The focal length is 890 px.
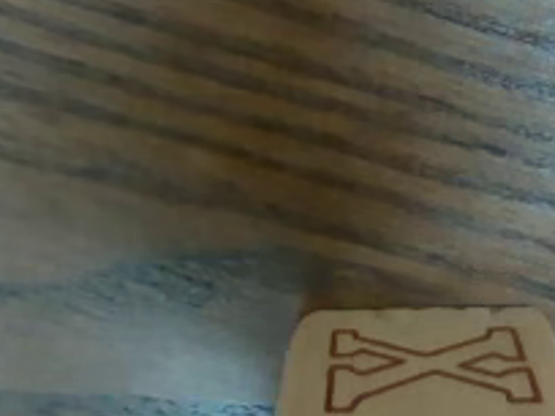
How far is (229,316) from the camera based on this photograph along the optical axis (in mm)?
107

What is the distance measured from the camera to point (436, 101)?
0.097 metres

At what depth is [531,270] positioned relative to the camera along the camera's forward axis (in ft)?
0.332

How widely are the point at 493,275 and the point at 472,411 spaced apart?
0.024 metres

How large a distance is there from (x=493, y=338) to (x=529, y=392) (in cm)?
1.2

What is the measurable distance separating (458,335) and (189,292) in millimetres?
32

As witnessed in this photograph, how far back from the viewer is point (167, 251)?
0.346ft

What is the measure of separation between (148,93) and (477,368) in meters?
0.046

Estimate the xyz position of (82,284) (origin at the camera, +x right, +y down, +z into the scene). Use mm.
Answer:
(-22, 9, 108)

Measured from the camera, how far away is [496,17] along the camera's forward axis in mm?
94

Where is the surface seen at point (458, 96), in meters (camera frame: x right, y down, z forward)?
(0.020, -0.012, 0.096)

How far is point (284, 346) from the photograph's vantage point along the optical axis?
4.22 inches

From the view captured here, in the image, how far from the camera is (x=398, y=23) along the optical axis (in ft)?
0.311

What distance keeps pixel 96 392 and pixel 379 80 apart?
0.051 m

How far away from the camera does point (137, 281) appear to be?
10.7 cm

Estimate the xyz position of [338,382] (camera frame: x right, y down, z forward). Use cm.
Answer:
(0.6, 1.8, 9.0)

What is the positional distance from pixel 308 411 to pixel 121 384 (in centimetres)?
3.4

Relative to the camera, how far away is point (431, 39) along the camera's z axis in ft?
0.312
